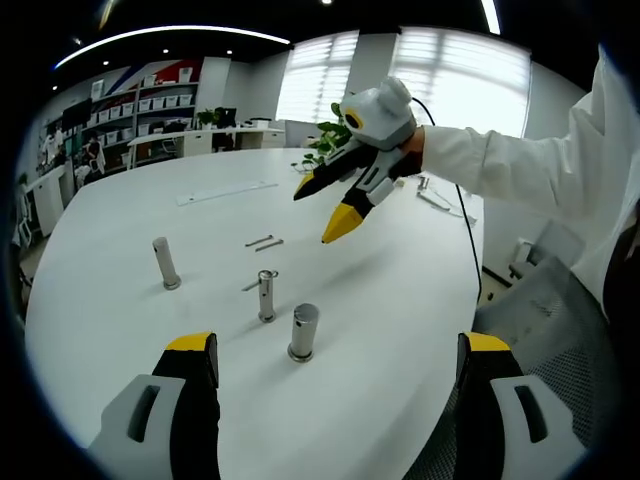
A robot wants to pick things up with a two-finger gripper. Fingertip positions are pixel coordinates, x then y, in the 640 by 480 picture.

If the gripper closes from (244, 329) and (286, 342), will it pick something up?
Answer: No

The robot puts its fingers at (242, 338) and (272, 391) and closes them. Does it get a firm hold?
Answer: No

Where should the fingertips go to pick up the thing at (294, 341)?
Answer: [[280, 328], [326, 337]]

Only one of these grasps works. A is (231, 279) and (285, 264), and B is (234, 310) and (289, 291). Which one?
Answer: B

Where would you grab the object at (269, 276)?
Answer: [[239, 310], [283, 288]]

